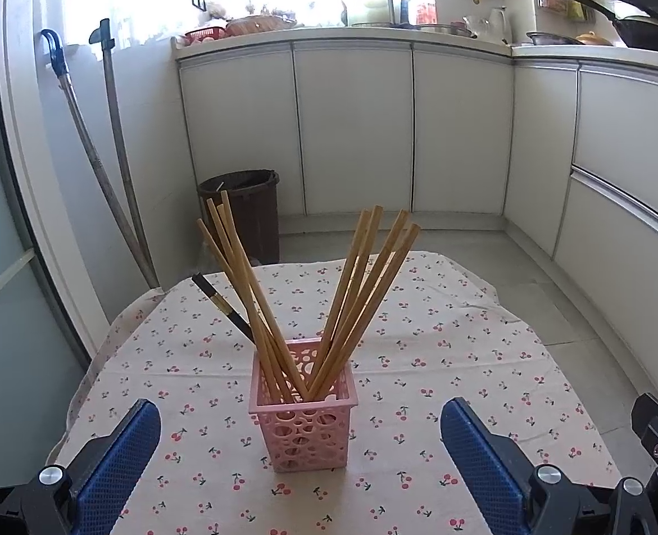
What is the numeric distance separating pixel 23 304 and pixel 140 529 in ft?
0.96

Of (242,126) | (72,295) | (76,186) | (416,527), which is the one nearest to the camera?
(416,527)

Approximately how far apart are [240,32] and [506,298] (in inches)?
49.93

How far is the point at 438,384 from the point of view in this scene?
36.0 centimetres

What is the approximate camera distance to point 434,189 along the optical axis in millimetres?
1255

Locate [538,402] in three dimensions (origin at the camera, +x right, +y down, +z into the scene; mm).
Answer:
(243, 145, 321)

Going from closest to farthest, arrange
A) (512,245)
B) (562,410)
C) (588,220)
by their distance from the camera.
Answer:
(562,410) → (588,220) → (512,245)

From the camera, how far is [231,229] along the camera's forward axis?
25.0 centimetres

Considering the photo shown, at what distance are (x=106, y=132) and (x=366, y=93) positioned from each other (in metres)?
0.82

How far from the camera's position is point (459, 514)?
224mm

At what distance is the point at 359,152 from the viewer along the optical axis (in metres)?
1.18

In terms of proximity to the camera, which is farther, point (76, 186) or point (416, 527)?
point (76, 186)

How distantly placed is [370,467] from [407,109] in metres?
1.13

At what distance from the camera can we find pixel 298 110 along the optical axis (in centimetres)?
110.0

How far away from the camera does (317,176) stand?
1219 millimetres

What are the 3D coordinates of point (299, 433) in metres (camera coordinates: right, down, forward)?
(-0.021, 0.126, 0.243)

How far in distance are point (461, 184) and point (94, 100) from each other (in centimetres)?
121.1

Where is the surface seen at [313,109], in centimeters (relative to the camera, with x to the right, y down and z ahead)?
(-4.3, -54.1, 110.0)

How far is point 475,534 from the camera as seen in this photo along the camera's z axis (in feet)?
0.67

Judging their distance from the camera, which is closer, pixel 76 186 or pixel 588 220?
pixel 76 186

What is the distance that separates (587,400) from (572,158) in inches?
26.38

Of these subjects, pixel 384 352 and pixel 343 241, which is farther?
pixel 343 241

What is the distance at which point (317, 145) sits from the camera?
1.16 meters
